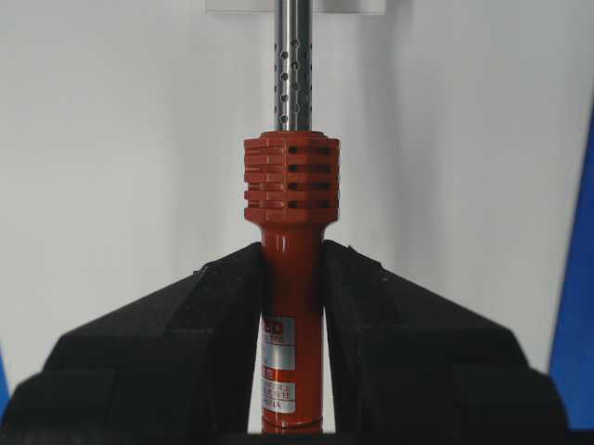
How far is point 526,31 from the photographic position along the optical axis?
20.6 centimetres

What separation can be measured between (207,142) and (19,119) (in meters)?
0.062

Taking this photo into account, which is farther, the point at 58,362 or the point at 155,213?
the point at 155,213

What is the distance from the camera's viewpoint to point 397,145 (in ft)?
0.705

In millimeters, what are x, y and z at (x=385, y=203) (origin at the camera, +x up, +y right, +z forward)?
(10, 34, 223)

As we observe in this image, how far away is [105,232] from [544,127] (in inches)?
6.48

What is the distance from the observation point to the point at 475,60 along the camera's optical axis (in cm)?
20.7

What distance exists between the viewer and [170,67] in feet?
0.649

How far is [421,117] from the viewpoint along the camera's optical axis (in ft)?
0.695

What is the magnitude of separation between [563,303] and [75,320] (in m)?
0.196

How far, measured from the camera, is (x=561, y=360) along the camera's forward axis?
255 millimetres

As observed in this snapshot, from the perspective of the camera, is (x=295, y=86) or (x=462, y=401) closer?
(x=462, y=401)

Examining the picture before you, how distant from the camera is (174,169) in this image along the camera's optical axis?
212mm

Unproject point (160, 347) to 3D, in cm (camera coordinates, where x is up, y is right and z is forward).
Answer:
(-1.5, -1.8, 8.0)

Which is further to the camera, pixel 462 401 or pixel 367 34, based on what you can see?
pixel 367 34

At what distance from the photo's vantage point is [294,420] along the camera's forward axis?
0.153 m

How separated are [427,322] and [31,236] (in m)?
0.172

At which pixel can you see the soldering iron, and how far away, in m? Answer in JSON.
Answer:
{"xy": [292, 232], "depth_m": 0.150}
